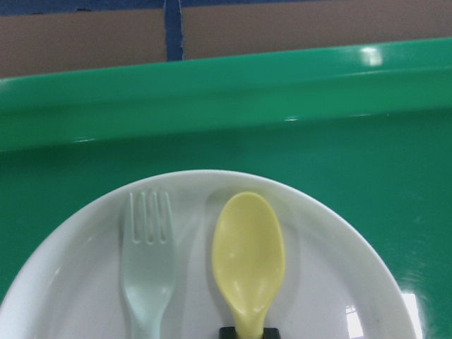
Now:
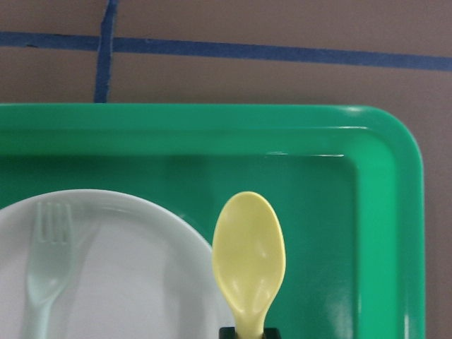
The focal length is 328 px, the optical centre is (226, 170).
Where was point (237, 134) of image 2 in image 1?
[364, 80]
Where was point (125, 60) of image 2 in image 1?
[198, 15]
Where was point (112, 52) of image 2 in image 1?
[181, 8]
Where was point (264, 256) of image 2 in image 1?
moved
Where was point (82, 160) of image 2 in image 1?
[164, 140]
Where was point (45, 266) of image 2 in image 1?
[143, 273]
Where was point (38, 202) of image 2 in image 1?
[129, 193]
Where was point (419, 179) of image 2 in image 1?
out of view
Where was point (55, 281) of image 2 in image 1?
[158, 290]
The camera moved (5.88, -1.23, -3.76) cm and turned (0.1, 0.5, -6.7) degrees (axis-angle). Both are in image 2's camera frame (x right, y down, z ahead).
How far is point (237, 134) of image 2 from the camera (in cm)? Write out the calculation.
In image 1: (364, 80)
Lens distortion: small
Without the rotation = (364, 80) rotated by (-0.1, -0.5, 6.7) degrees = (370, 97)
Parallax in x = 370 - 237 = 133 px
Pixels from centre = 370 - 226 = 144 px
Depth = (focal length * move right - pixels from centre * move ahead) / parallax = (328 * 5.88 - 144 * (-3.76)) / 133 = (1928.64 - (-541.44)) / 133 = 2470.08 / 133 = 18.6 cm
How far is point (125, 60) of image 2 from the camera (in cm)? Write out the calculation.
In image 1: (198, 15)
Lens distortion: small
Without the rotation = (198, 15) rotated by (-0.1, -0.5, 6.7) degrees = (213, 13)
Parallax in x = 213 - 125 = 88 px
Pixels from centre = 213 - 226 = -13 px
Depth = (focal length * move right - pixels from centre * move ahead) / parallax = (328 * 5.88 - (-13) * (-3.76)) / 88 = (1928.64 - 48.88) / 88 = 1879.76 / 88 = 21.4 cm
